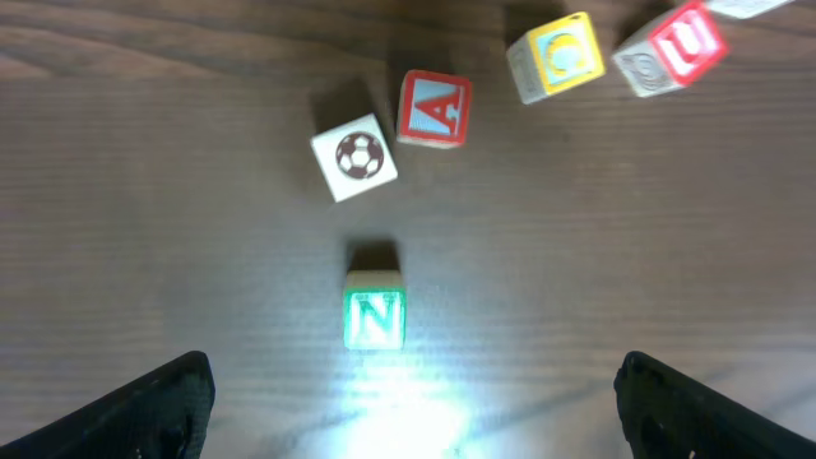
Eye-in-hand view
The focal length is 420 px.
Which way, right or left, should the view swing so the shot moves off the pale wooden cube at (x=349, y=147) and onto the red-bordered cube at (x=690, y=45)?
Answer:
right
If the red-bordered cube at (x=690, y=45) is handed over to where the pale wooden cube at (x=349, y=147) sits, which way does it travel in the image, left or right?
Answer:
left
